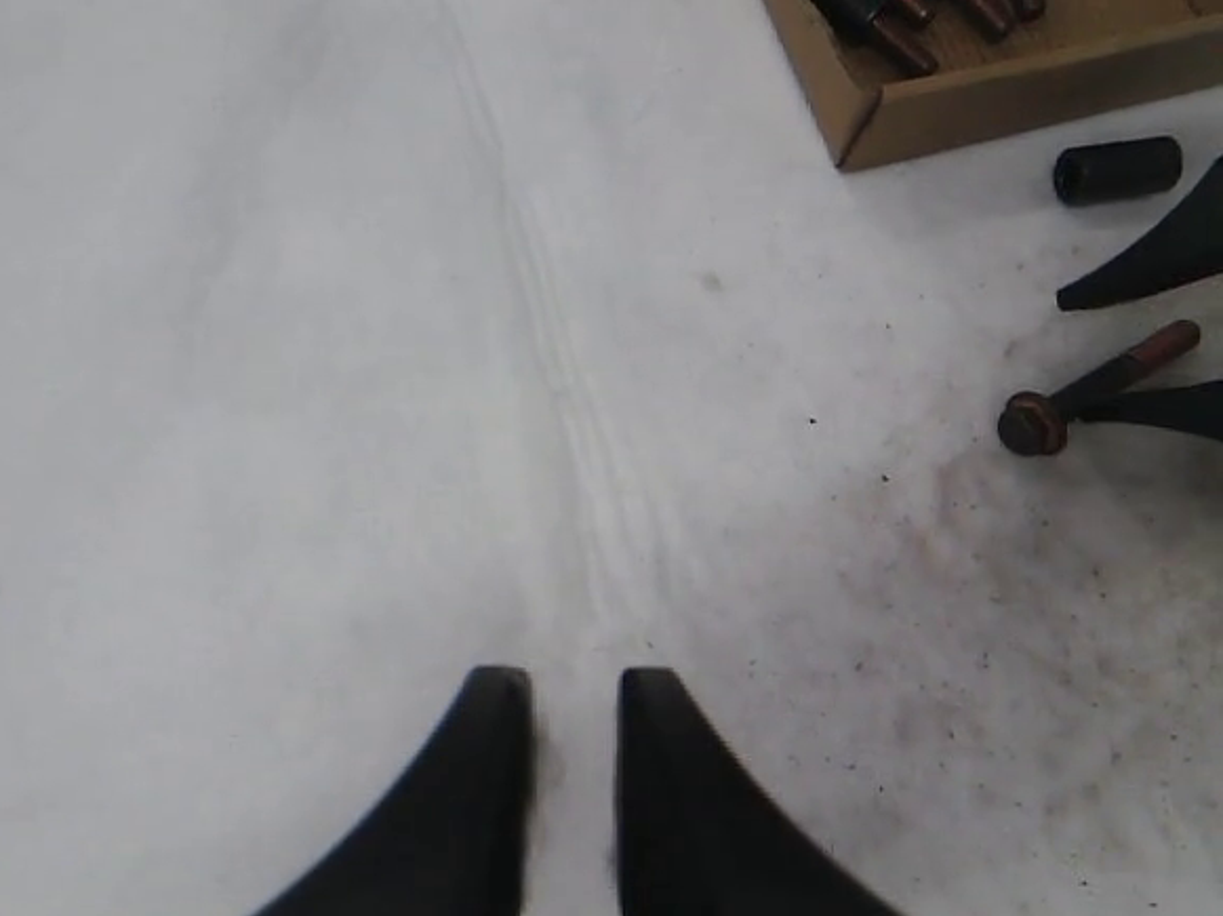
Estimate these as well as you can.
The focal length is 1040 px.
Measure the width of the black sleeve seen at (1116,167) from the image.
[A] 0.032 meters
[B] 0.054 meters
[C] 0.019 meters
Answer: C
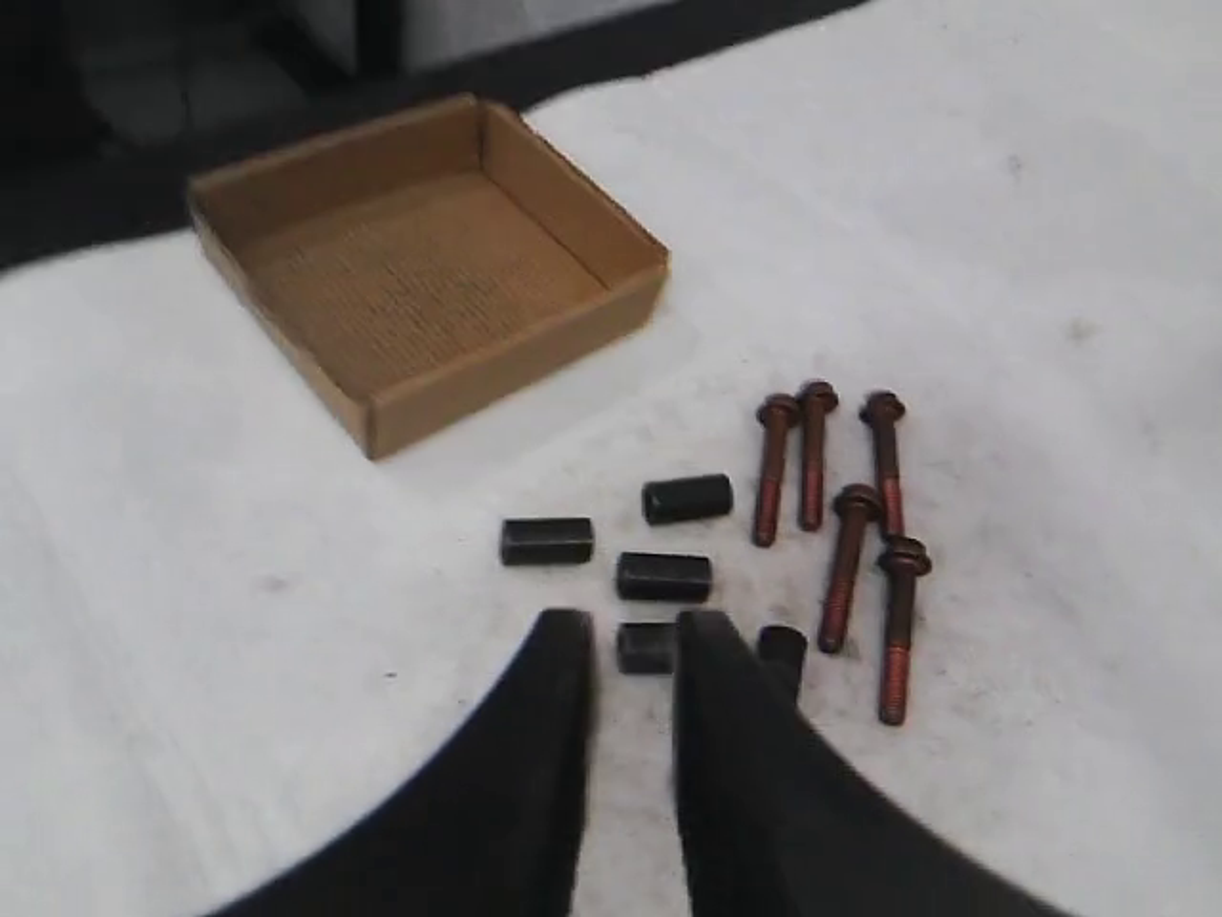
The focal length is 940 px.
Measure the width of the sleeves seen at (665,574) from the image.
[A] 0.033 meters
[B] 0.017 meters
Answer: B
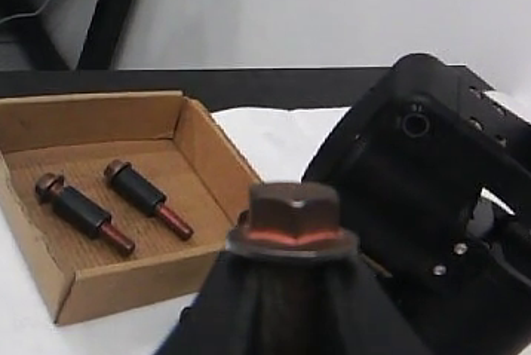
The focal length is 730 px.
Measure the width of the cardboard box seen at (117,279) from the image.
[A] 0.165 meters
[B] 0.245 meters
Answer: A
